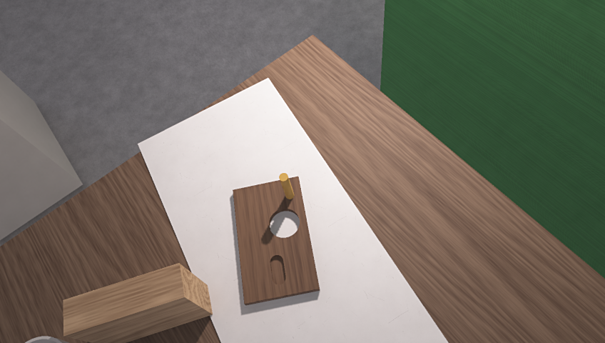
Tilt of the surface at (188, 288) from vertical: 0°
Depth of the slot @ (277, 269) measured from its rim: 0.005 metres
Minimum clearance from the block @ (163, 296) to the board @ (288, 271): 0.049 metres
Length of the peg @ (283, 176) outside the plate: 0.063 metres
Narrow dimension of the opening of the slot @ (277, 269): 0.019 metres
